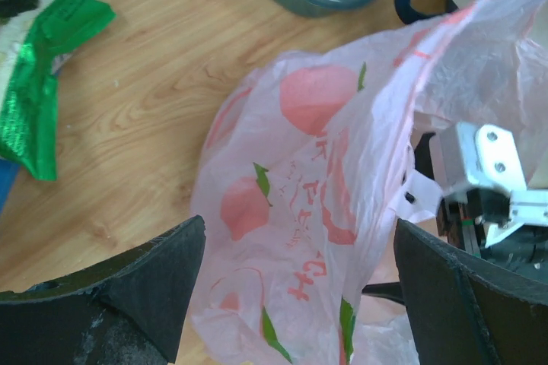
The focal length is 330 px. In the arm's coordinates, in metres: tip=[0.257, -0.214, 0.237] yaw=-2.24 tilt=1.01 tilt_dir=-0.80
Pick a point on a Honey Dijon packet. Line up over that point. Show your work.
Honey Dijon packet: pixel (18, 55)
Going straight down, the gripper lands at: (256, 220)
Offset right in the image ≈ -0.185 m
Offset up in the image ≈ 0.119 m
Image right, in the arm's axes = (cos(yaw), sin(yaw)) = (cos(-2.24), sin(-2.24)) = (-0.620, -0.784)
Image up, in the arm's axes = (-sin(yaw), cos(yaw)) = (0.784, -0.620)
Move = offset right × image right + offset up × image up = -0.185 × (-0.620, -0.784) + 0.119 × (0.784, -0.620) = (0.208, 0.071) m
New position = tip + move = (0.257, -0.214) + (0.208, 0.071) = (0.465, -0.143) m
Length of the move = √(0.208² + 0.071²) = 0.220 m
Lined up before moving (within 0.02 m)? 0.220 ≥ 0.02, so no
